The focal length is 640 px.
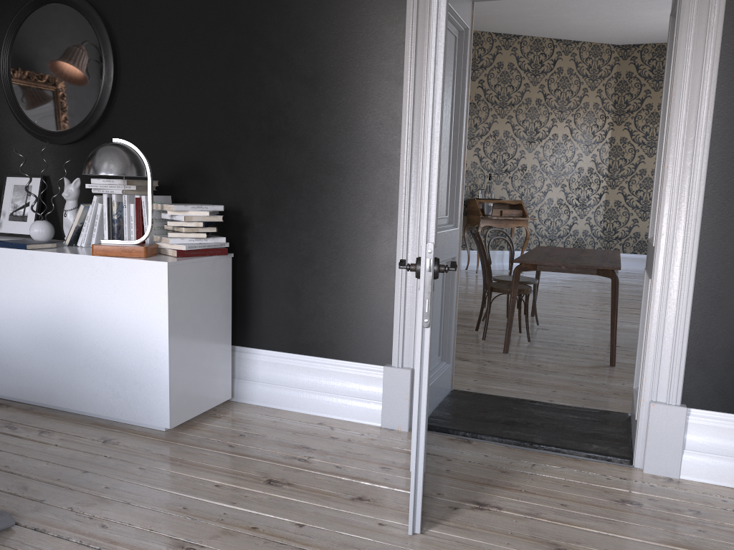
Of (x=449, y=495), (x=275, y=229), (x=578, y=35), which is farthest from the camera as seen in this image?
(x=578, y=35)

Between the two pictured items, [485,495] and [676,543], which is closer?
[676,543]

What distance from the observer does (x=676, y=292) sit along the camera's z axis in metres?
2.84

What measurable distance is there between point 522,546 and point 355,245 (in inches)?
67.5

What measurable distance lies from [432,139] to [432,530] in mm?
1434

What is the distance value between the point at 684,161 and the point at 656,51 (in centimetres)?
936

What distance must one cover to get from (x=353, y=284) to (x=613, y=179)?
30.1 feet

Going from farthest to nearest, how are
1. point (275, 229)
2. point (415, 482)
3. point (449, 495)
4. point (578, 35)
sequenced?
1. point (578, 35)
2. point (275, 229)
3. point (449, 495)
4. point (415, 482)

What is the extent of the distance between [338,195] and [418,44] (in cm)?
86

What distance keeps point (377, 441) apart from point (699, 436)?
4.91ft

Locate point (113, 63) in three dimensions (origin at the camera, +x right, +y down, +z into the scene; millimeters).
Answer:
(-1506, -1335, 3778)

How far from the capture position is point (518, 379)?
441 cm

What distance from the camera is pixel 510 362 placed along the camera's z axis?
488 cm

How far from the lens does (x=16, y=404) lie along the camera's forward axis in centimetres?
358

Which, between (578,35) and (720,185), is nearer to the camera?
(720,185)

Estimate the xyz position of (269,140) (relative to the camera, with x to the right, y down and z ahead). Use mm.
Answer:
(-539, -814, 3501)

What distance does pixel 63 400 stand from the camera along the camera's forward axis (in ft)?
11.2

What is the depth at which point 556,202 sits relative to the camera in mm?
11108

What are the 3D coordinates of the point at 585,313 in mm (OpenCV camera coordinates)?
(2428, 285, 7069)

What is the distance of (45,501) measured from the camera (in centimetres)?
250

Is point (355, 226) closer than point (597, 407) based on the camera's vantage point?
Yes

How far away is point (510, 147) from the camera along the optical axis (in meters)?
10.8

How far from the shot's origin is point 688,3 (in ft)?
8.85
